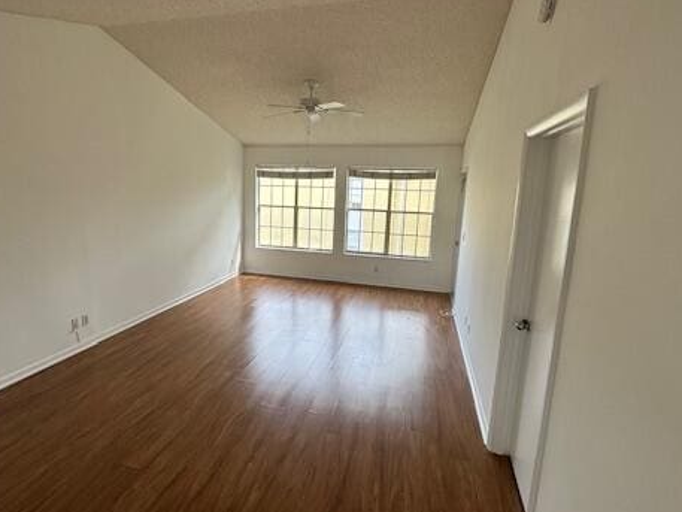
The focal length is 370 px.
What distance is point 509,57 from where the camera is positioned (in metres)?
2.84

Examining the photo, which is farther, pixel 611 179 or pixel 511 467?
pixel 511 467

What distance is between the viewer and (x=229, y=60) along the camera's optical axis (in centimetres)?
403

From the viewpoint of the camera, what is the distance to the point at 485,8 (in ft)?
9.99

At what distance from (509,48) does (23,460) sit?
13.9 feet

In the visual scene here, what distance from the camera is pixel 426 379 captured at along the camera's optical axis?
3.46 meters

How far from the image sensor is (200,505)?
1929 millimetres

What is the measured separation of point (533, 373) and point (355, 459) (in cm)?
117

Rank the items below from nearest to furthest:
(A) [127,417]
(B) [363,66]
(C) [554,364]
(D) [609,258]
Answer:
(D) [609,258] < (C) [554,364] < (A) [127,417] < (B) [363,66]

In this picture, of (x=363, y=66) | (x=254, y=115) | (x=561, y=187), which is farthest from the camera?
(x=254, y=115)

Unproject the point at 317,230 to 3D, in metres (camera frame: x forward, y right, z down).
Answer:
(7.27, -0.49, -0.50)

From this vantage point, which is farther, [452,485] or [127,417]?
[127,417]

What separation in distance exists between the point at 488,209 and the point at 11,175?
12.9ft

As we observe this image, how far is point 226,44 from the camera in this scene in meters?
3.73

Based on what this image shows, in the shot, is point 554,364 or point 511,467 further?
point 511,467

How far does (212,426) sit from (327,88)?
384cm

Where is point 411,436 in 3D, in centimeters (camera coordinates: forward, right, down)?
(263, 47, 124)

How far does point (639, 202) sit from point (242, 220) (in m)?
6.87

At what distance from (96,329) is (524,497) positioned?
157 inches

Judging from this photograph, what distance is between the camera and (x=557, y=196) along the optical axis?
1915mm

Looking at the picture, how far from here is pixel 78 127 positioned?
3.39 meters

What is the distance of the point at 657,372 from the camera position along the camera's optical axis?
95 centimetres

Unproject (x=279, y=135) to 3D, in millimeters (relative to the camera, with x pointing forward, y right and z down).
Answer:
(6430, -1085, -2101)
